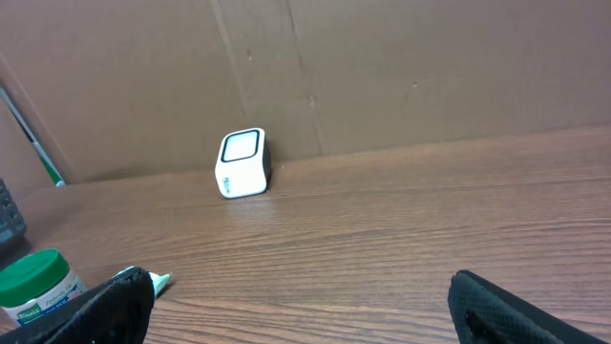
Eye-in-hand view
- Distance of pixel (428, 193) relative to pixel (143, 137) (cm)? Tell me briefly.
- I'd say 67.1 centimetres.
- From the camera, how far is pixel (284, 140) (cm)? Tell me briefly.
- Roughly 66.8 centimetres.
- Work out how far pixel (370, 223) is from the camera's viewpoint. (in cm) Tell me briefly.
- Depth: 41.6 centimetres.
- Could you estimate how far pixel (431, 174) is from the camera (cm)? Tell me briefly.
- 49.2 centimetres, roughly.
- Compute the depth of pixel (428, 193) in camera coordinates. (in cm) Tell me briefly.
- 44.7 centimetres.
